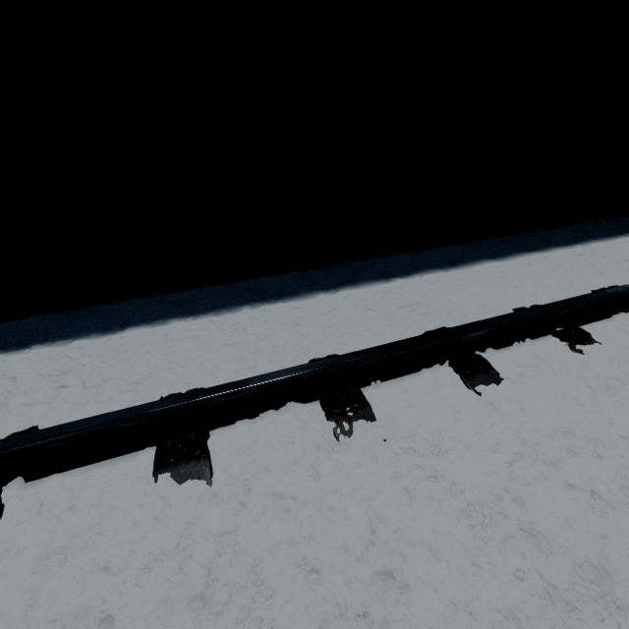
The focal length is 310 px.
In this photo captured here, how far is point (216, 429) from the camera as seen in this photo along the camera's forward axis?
159 cm

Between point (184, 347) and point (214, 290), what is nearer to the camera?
point (184, 347)

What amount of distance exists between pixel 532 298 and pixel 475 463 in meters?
1.75

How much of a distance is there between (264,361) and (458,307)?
1.60 metres

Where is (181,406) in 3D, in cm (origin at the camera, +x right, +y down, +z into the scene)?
(-64, 44, 152)

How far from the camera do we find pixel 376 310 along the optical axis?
2578 millimetres

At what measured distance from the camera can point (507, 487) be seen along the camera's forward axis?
4.46 ft

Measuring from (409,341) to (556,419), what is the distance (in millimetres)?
830

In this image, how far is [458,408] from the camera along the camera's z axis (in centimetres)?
171

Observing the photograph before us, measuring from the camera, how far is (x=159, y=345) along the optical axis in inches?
88.6

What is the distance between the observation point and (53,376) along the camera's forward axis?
6.42ft

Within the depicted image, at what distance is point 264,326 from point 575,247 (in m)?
3.83

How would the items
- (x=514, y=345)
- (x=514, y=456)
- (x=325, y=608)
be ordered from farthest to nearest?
1. (x=514, y=345)
2. (x=514, y=456)
3. (x=325, y=608)

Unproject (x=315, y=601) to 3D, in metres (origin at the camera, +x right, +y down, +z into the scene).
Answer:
(0.01, 0.98, 1.07)

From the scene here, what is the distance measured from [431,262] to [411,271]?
1.21 feet

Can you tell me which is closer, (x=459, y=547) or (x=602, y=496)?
(x=459, y=547)

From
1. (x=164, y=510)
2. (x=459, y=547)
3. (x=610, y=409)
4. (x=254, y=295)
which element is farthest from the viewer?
(x=254, y=295)

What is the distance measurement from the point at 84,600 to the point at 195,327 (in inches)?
65.4

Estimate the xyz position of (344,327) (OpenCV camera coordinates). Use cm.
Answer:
(22, 10, 231)

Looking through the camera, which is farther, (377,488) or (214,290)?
(214,290)

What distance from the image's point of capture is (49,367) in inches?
82.5

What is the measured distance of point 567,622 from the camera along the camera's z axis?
1009 millimetres

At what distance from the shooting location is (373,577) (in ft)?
3.66
